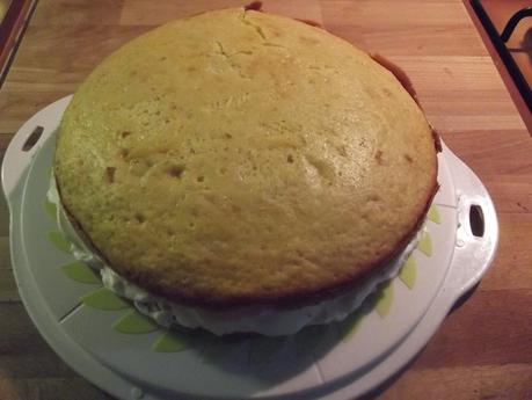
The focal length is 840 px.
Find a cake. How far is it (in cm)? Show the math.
Position in the image: (245, 165)
Opposite edges: (57, 154), (436, 175)
Span in the image = √((436 − 57)² + (175 − 154)²) = 380 px
Actual span ≈ 24.5 cm
Depth = focal length × actual span / span in the image = 840 × 24.5 / 380 = 54.2 cm
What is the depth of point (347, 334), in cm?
57.0
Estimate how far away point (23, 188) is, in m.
0.645
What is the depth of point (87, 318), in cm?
57.3
